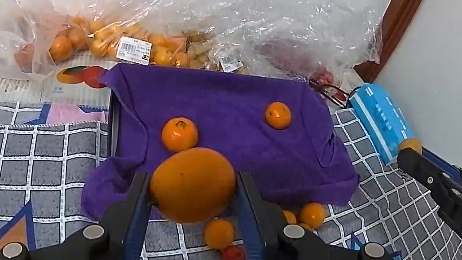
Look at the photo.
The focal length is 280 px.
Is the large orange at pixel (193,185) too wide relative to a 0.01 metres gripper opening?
yes

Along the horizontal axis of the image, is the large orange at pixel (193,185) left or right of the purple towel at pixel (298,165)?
left

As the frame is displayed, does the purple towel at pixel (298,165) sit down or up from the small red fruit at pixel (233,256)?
up

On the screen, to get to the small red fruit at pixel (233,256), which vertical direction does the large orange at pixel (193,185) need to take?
down

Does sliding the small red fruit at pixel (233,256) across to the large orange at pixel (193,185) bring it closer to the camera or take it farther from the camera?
closer

